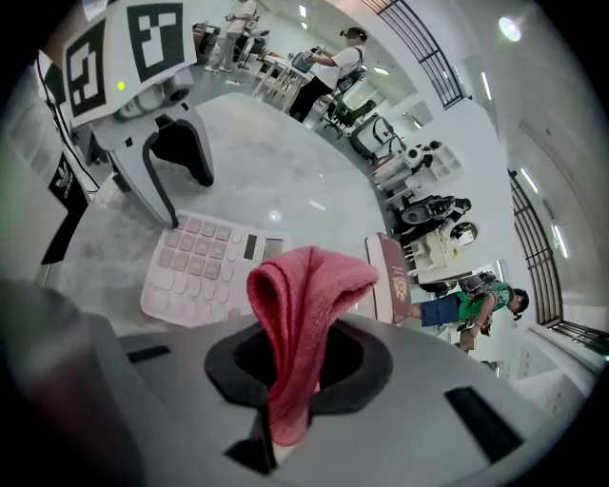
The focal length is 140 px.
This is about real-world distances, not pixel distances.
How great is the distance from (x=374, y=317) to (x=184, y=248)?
37.2cm

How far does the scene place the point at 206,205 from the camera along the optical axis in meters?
0.170

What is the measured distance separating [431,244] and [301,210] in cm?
300.9

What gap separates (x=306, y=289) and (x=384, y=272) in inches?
11.58

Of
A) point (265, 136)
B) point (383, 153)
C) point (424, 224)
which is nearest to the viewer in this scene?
point (265, 136)

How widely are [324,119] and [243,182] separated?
3796 millimetres

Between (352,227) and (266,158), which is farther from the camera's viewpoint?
(352,227)

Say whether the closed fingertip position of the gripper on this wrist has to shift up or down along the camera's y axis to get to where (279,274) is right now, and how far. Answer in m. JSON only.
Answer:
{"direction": "up", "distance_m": 0.035}

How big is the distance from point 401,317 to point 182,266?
41.3cm

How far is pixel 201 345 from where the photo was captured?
4.6cm

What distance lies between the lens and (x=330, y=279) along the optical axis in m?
0.077

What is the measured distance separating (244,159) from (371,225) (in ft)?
1.298

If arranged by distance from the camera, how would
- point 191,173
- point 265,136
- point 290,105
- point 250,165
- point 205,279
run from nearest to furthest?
point 205,279
point 191,173
point 250,165
point 265,136
point 290,105

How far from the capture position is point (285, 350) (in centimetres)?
6.2

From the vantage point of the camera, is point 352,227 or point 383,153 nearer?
point 352,227

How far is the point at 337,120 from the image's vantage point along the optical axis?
8.701 feet

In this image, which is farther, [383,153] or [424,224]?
[383,153]

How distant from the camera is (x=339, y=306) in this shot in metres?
0.075

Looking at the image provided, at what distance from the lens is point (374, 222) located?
0.456 metres

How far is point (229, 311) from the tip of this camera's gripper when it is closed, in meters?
0.070

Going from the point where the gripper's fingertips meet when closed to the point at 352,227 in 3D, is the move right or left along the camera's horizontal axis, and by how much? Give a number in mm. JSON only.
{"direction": "right", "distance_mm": 131}

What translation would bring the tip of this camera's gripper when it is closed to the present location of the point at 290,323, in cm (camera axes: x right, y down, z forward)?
(0.0, -1.0, -4.2)

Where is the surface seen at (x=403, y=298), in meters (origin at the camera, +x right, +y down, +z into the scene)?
(0.258, 0.155, 0.312)

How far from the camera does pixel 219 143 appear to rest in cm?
21.4

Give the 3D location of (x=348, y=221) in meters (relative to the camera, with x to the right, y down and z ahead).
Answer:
(0.114, -0.044, 0.357)

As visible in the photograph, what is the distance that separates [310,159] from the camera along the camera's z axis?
0.363 meters

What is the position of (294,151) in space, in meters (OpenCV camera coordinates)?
(-0.024, -0.221, 0.333)
